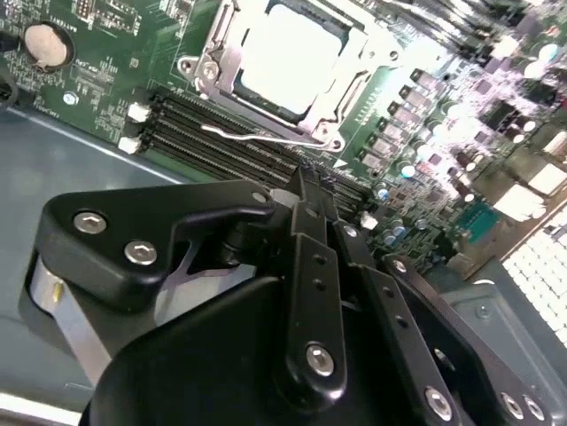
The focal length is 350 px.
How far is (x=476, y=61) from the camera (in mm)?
171

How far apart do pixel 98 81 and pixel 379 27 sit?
15.1cm

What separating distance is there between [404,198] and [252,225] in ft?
0.491

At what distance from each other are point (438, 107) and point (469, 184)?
57mm

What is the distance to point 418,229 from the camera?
0.241 meters

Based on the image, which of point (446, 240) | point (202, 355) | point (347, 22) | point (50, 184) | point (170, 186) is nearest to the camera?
point (202, 355)

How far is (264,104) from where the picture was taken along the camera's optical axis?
19.0 centimetres

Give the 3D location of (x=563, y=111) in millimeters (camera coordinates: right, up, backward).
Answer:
(155, 55, -192)

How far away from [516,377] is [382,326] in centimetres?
3.9

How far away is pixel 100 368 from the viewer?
64mm

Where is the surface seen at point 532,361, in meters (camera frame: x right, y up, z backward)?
(0.118, -0.071, -0.163)

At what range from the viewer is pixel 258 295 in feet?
0.263

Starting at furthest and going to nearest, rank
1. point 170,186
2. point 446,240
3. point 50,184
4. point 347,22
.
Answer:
point 446,240
point 50,184
point 347,22
point 170,186

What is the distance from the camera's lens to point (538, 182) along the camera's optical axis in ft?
0.622

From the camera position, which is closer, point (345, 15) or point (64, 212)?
point (64, 212)

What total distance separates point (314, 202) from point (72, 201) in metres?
0.080

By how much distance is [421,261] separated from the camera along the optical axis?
10.07 inches

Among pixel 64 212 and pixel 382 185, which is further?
pixel 382 185

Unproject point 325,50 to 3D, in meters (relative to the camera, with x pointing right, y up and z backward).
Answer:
(0.022, 0.080, -0.174)

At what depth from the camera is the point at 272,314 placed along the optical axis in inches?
3.03

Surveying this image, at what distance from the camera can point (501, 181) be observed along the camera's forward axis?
7.94 inches

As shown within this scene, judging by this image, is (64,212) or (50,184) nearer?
(64,212)

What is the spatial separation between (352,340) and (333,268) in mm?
18
